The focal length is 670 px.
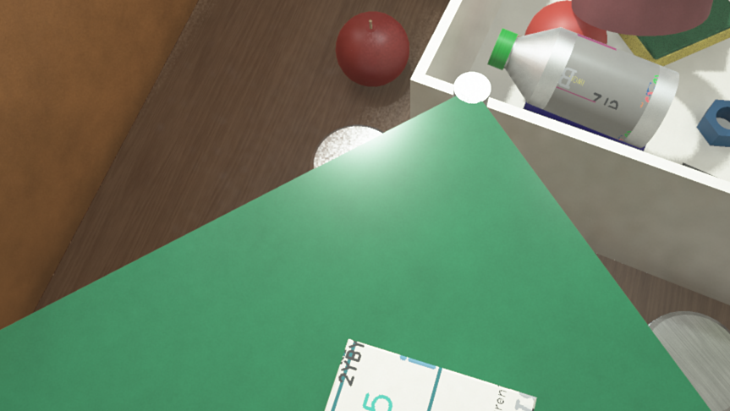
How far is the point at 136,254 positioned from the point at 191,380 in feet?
1.23

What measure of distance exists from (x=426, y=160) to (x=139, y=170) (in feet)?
1.40

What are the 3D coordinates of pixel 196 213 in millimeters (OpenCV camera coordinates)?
(-159, 8, 638)

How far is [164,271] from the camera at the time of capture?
298 millimetres

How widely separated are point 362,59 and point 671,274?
332 mm

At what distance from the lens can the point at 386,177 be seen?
31.0 cm

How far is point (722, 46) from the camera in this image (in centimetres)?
67.3

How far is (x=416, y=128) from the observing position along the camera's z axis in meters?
0.32

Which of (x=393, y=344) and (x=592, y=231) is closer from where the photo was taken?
(x=393, y=344)

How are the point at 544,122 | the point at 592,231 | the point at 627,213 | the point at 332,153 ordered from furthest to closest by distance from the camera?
the point at 332,153 → the point at 592,231 → the point at 627,213 → the point at 544,122

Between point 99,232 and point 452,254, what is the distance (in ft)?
1.47

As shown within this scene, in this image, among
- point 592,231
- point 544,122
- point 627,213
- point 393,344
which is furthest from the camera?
point 592,231

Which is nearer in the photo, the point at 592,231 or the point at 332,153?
the point at 592,231

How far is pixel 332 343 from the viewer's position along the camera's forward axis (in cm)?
28.1

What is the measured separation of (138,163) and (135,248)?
0.290 ft

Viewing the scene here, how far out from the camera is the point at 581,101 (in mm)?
499

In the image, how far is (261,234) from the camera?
302 mm

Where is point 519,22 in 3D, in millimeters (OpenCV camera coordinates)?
(161, -190, 699)

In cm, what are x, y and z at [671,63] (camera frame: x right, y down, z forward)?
(30.4, -14.2, 66.7)

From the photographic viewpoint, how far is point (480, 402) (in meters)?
0.24

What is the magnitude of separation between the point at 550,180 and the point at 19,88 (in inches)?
16.54

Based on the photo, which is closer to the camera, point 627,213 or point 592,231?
point 627,213

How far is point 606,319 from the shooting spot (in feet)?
0.91
